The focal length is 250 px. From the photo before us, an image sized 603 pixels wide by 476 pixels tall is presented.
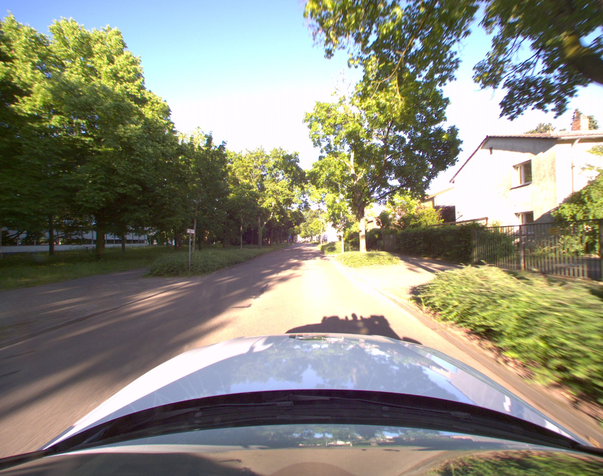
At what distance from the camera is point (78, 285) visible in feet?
31.1

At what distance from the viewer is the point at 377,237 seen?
1058 inches

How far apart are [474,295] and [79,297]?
10138mm

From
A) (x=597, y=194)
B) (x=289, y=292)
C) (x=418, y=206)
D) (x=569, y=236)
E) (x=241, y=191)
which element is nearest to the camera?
(x=289, y=292)

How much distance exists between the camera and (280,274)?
38.1ft

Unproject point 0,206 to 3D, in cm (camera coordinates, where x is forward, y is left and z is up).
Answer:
(1242, 1479, 154)

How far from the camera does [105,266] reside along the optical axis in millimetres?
14418

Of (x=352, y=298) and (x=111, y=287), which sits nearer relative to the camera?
(x=352, y=298)

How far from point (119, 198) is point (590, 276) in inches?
950

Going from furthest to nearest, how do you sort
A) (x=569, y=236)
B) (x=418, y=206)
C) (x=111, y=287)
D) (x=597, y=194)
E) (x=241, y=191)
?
1. (x=418, y=206)
2. (x=241, y=191)
3. (x=569, y=236)
4. (x=597, y=194)
5. (x=111, y=287)

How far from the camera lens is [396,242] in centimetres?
2116

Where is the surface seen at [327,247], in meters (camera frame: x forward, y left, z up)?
(27.01, -2.91, -1.04)

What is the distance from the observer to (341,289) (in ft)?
25.3

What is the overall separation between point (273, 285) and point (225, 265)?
7356mm

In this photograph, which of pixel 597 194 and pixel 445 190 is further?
pixel 445 190

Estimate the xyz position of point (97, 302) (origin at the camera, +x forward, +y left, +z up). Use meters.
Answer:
(6.95, 5.65, -1.77)

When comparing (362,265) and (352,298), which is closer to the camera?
(352,298)

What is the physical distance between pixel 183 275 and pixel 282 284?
5.83 meters

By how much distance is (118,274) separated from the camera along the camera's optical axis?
12.4 metres

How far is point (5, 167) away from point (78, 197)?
134 inches

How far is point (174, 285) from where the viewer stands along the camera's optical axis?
9744 millimetres

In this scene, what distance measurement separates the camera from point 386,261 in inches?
509

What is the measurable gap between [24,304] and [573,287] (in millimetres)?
11863
